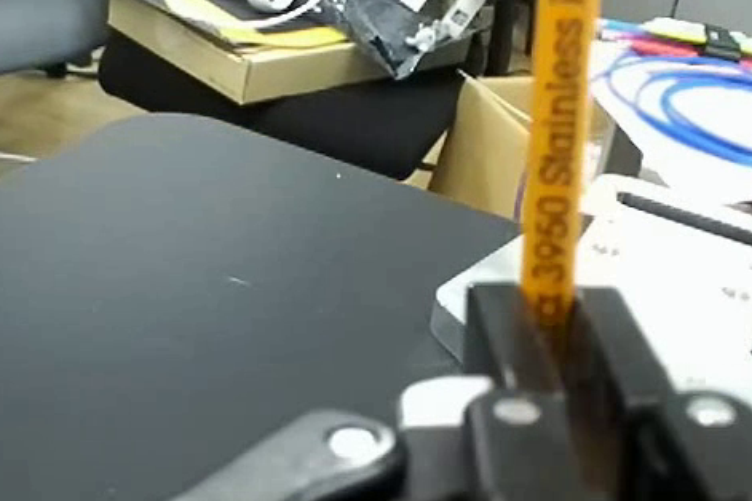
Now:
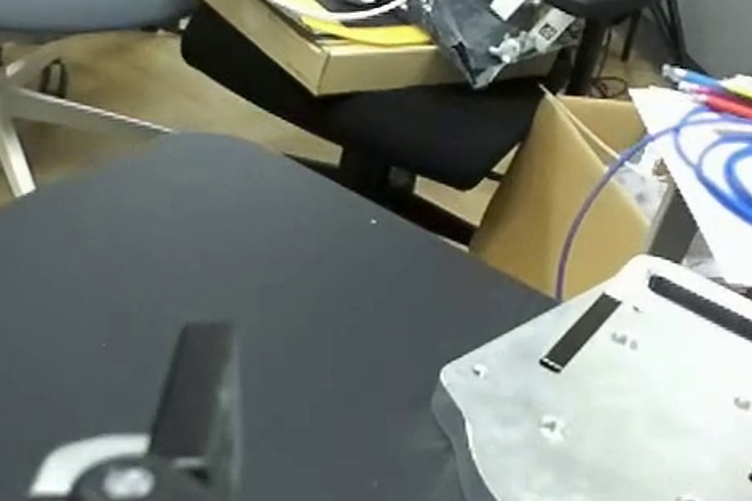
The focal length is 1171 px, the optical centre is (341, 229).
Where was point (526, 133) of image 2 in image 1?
[452, 119]
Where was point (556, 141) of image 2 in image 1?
[483, 122]
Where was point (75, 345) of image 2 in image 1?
[66, 314]
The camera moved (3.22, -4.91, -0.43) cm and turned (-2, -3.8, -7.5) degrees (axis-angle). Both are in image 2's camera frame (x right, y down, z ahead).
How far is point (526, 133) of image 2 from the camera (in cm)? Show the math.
In image 1: (452, 119)
Lens distortion: small
With the camera's turn undone = (452, 119) rotated by (2, 3.8, 7.5) degrees = (548, 97)
Shift in y = 97 - 133 = -36 px
Pixels from centre = 97 - 229 = -132 px
Depth = (focal length × move down - pixels from centre × move ahead) / shift = (1171 × (-4.91) - (-132) × (-0.43)) / (-36) = (-5749.61 - 56.76) / (-36) = -5806.37 / (-36) = 161.3 cm
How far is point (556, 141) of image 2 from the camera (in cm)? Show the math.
In image 1: (483, 122)
Lens distortion: small
With the camera's turn undone = (483, 122) rotated by (2, 3.8, 7.5) degrees = (579, 104)
Shift in y = 104 - 141 = -37 px
Pixels from centre = 104 - 229 = -125 px
Depth = (focal length × move down - pixels from centre × move ahead) / shift = (1171 × (-4.91) - (-125) × (-0.43)) / (-37) = (-5749.61 - 53.75) / (-37) = -5803.36 / (-37) = 156.8 cm
